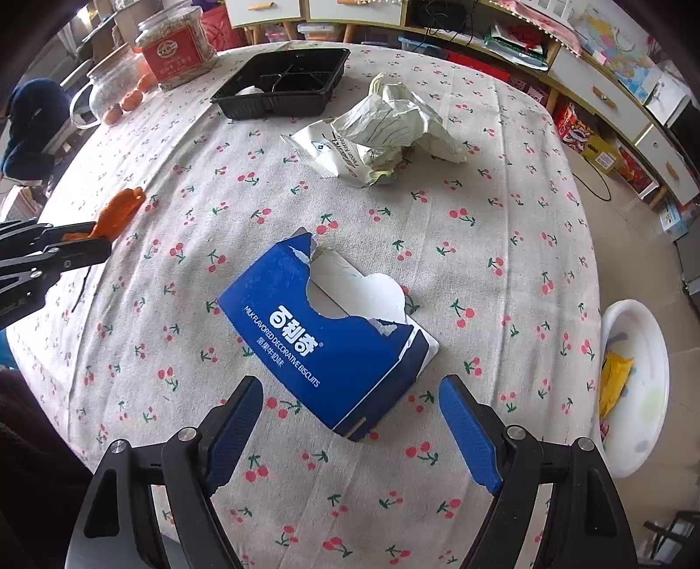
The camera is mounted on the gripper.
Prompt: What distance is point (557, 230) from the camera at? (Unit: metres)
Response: Its depth is about 0.169 m.

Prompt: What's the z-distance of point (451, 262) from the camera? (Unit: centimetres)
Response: Depth: 15.5 cm.

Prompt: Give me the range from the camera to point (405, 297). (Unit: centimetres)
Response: About 15.1 cm from the camera.

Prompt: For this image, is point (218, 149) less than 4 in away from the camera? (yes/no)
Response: no

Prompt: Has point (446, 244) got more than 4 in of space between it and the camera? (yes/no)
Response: yes

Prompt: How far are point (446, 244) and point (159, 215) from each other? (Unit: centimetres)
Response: roughly 22.0 cm

